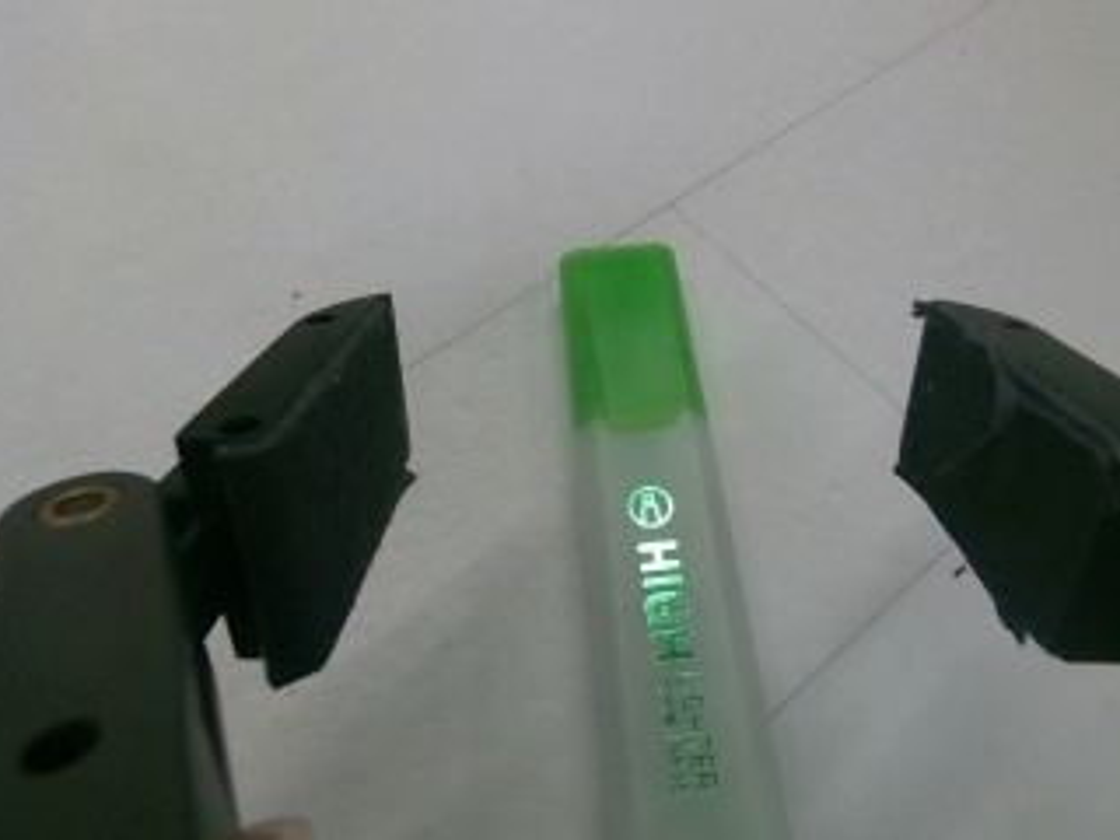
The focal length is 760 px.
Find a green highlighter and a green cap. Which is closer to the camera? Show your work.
Green highlighter: pixel (691, 750), depth: about 11.0 cm
Green cap: pixel (635, 372), depth: about 14.0 cm
Depths: 11.0 < 14.0
Answer: green highlighter
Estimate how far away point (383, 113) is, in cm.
19.3
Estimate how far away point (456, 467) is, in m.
0.146
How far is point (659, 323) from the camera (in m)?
0.146
